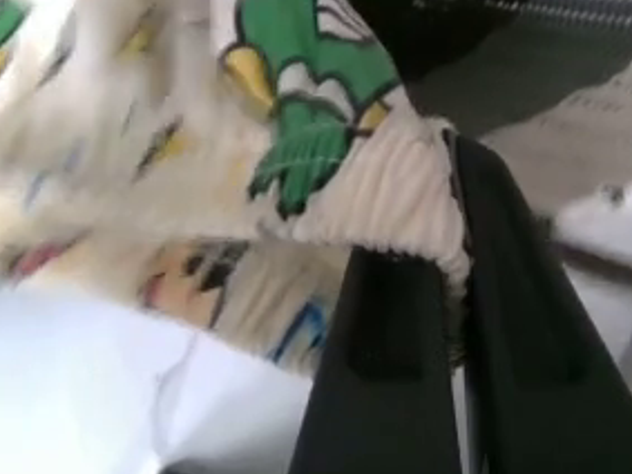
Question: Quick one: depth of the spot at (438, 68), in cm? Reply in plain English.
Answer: From the lens, the spot at (438, 68) is about 57.2 cm away.

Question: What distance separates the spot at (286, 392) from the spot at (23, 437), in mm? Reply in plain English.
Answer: The spot at (286, 392) and the spot at (23, 437) are 258 mm apart.

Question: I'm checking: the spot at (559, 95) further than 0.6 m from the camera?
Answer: No.

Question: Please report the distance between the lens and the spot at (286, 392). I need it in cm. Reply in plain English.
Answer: From where the picture was taken, the spot at (286, 392) is about 80.1 cm away.

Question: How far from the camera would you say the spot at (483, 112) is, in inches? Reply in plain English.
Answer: From where the picture was taken, the spot at (483, 112) is about 17.7 in away.

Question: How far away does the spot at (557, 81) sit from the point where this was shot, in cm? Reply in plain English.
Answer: The z-distance from the camera to the spot at (557, 81) is 46.0 cm.

